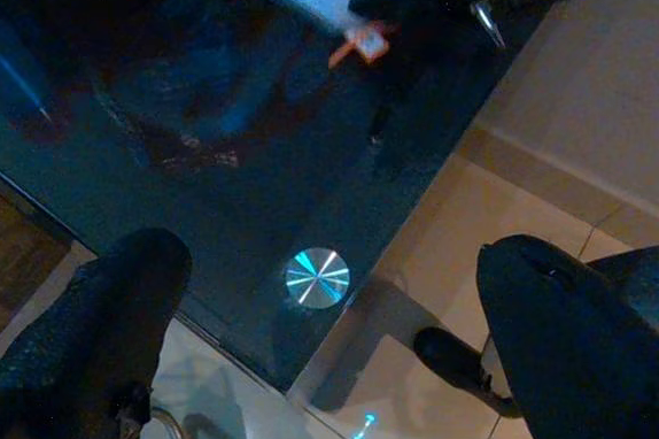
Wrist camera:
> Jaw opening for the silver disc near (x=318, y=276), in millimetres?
28
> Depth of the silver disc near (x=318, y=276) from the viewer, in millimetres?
209
